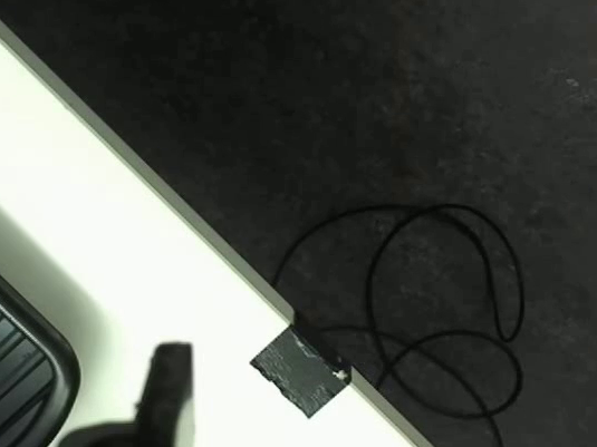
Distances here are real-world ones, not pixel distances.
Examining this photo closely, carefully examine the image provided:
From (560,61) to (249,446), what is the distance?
33.65 inches

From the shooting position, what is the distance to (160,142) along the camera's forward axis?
1244mm

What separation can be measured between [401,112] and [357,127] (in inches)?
2.60

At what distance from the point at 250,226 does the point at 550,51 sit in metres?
0.496

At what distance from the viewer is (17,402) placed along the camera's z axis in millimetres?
488

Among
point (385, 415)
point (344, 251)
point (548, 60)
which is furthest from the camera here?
point (344, 251)

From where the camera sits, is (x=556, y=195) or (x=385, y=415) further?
(x=556, y=195)

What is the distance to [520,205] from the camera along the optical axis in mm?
1223

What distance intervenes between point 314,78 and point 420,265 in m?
0.326

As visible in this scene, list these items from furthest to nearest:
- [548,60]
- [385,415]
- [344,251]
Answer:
1. [344,251]
2. [548,60]
3. [385,415]

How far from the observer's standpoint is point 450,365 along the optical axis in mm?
1301

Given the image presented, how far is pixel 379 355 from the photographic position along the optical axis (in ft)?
4.292

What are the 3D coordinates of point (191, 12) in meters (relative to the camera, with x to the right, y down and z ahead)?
(-0.156, -0.304, 1.193)

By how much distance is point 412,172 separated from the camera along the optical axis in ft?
4.023

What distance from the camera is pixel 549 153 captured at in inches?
47.12

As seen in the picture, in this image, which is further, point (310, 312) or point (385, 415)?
point (310, 312)

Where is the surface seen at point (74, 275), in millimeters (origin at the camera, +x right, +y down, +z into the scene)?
(-130, 30, 466)

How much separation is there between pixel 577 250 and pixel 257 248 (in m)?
0.477

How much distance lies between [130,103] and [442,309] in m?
0.573

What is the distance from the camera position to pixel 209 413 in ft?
1.588

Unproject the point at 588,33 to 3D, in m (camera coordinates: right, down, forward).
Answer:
(0.391, -0.255, 1.148)

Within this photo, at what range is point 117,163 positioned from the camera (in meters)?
0.444

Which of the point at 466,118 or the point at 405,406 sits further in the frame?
the point at 405,406
